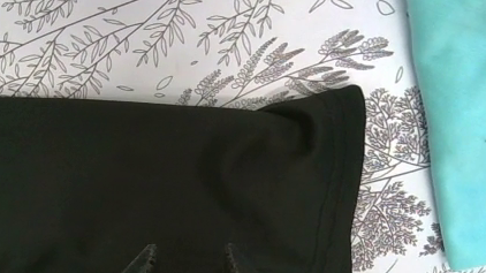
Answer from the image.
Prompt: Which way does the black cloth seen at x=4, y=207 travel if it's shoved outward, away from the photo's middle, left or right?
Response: left

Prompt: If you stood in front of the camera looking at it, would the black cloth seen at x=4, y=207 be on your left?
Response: no

